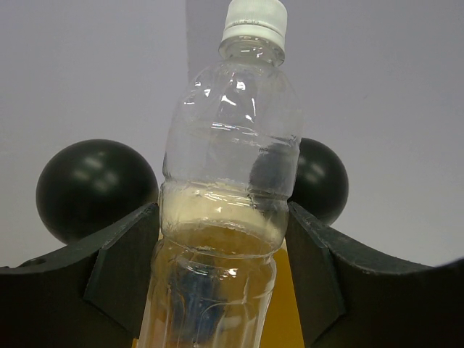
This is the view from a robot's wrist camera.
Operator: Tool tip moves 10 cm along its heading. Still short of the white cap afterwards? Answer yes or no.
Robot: no
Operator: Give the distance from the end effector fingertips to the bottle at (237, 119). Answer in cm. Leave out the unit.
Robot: 4.8
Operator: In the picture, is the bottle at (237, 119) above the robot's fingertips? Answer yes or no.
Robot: yes
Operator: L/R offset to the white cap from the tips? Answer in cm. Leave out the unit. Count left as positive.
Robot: -1.9
